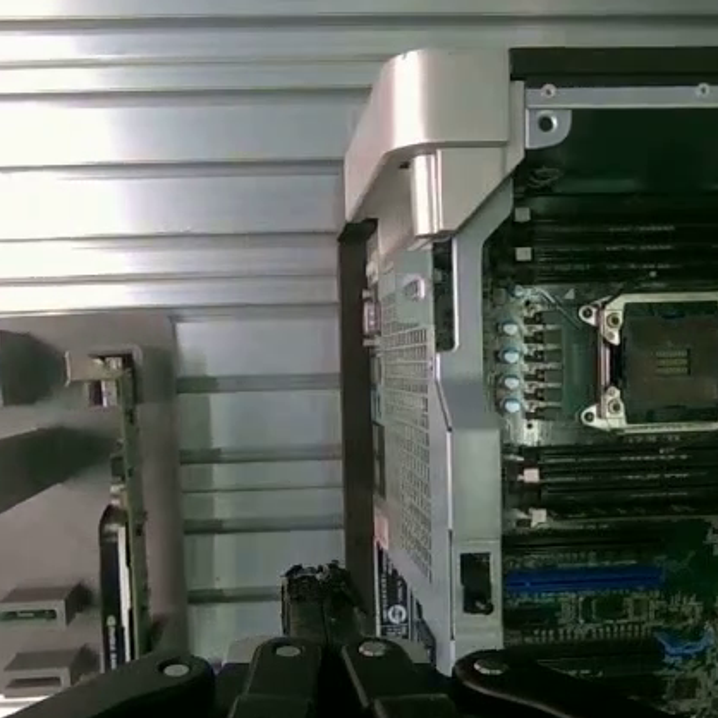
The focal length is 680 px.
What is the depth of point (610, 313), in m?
0.359
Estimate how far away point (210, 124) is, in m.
0.372
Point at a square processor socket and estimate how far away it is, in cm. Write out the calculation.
Location: (674, 358)
Edge pixels: (667, 294), (667, 432)
Span in pixels = 432 − 294 = 138 px
Real span ≈ 7.4 cm
Depth = focal length × real span / span in pixels = 680 × 7.4 / 138 = 36.5 cm
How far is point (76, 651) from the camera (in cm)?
36.7
